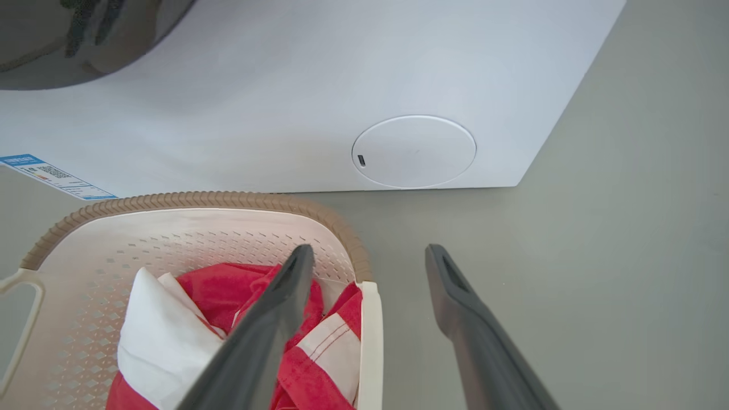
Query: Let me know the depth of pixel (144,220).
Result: 0.226 metres.
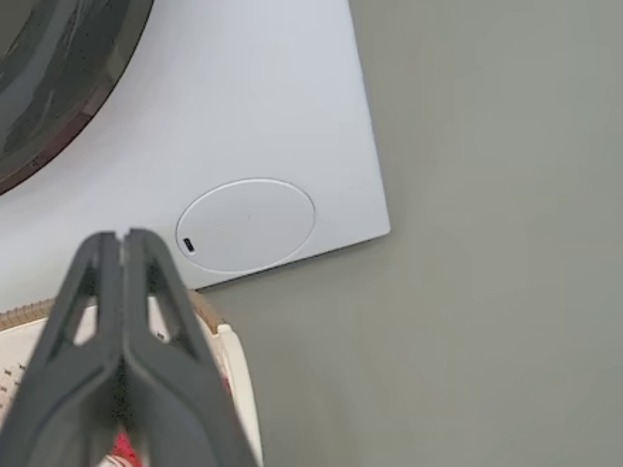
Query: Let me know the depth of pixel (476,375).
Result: 0.532 metres.
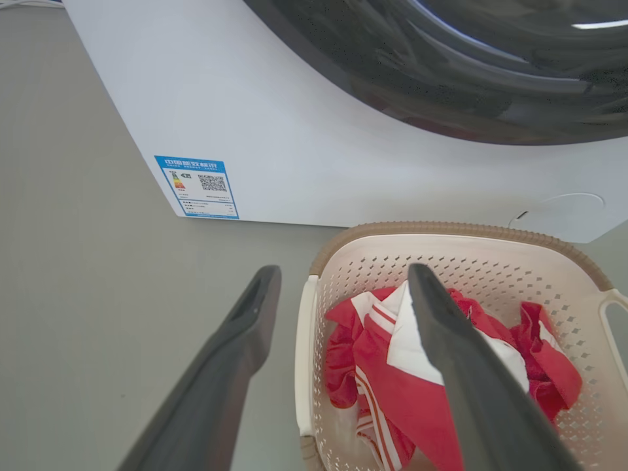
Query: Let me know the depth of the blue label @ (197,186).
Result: 0.365 metres.
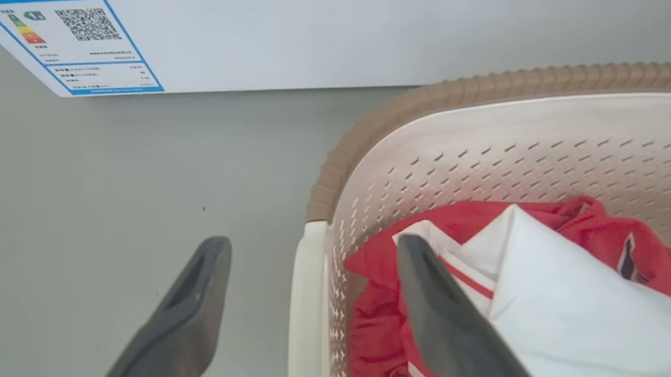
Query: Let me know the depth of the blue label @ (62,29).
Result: 0.207 metres.
